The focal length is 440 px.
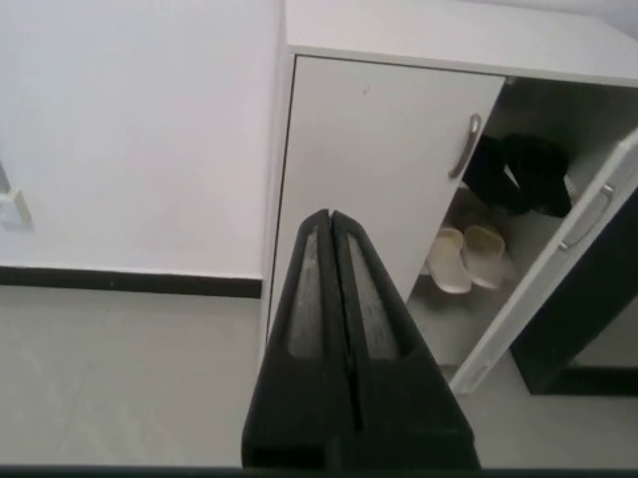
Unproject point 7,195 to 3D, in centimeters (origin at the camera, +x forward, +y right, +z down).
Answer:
(71.9, -54.1, -7.5)

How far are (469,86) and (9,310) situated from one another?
92.6 cm

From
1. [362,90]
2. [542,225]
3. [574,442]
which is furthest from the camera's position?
[574,442]

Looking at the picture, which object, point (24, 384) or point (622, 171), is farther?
point (24, 384)

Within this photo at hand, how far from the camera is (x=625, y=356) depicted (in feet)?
2.681

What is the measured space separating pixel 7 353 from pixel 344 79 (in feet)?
2.656

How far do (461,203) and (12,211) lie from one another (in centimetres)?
79.6

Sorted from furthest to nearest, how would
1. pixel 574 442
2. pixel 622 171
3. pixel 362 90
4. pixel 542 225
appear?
pixel 574 442 > pixel 542 225 > pixel 622 171 > pixel 362 90

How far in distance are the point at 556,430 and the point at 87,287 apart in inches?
39.03

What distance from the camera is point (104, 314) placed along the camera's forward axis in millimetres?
866

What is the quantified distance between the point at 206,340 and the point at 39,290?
0.378 meters

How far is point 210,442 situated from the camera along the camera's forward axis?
733mm

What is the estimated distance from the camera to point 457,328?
0.851 meters

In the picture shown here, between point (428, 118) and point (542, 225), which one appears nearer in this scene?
point (428, 118)

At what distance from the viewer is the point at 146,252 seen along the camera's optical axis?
2.797 ft

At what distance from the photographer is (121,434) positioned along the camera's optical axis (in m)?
0.715

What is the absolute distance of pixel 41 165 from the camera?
70.1 cm

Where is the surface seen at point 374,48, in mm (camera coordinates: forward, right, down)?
(397, 49, -172)

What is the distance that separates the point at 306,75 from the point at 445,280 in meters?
0.407

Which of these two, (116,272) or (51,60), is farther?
(116,272)

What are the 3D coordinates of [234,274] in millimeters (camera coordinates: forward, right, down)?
(911, -181, 74)

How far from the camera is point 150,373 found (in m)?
0.799

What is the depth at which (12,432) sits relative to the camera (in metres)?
0.691
